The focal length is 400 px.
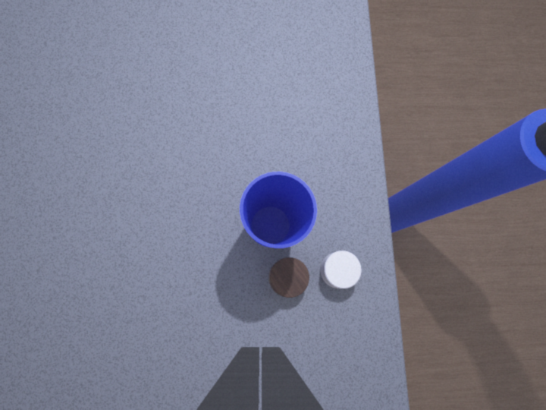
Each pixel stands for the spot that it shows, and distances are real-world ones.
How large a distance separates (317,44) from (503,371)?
1.042m

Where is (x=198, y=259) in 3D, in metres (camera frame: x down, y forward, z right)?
(0.065, 0.482, -0.090)

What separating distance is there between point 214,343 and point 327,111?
1.062 ft

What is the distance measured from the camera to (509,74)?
4.216 ft

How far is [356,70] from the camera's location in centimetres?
54.8

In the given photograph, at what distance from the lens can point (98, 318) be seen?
0.460 m

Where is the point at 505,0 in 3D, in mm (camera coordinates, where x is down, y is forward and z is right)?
(-683, 1339, 777)

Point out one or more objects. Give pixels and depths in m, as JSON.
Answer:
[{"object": "cup", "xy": [277, 209], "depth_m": 0.497}, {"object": "cylinder", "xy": [289, 277], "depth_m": 0.463}]

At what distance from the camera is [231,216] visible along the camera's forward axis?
0.495 metres

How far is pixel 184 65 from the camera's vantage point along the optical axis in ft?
1.737

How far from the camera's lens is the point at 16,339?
0.449 metres

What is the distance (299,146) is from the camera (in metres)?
0.520

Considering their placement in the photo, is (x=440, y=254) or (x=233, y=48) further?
(x=440, y=254)

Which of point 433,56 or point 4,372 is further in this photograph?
point 433,56

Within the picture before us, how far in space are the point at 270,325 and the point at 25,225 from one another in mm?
313

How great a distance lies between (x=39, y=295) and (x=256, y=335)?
25.4cm

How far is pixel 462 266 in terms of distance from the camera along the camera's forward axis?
45.22 inches

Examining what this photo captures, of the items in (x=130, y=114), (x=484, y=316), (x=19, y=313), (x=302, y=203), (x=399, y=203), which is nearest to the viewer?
(x=302, y=203)
